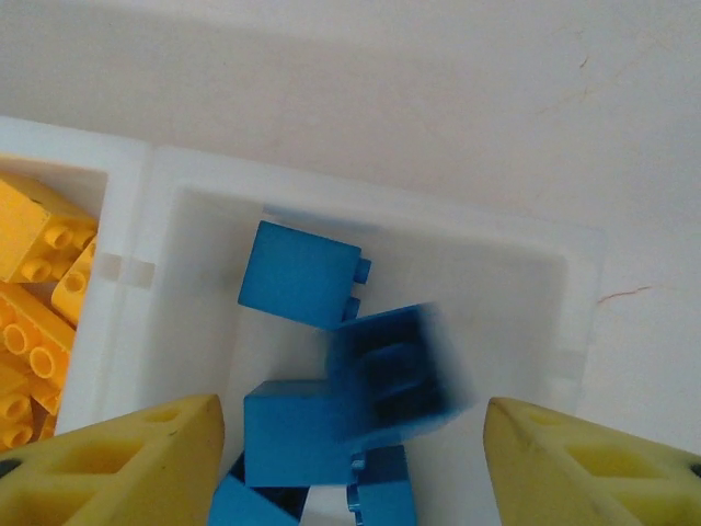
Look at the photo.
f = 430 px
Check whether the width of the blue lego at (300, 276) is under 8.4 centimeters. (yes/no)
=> yes
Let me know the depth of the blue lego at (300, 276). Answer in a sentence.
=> The depth is 15 centimeters.
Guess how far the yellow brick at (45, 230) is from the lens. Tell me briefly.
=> Approximately 16 centimeters.
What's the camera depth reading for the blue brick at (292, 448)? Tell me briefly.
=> Around 15 centimeters.
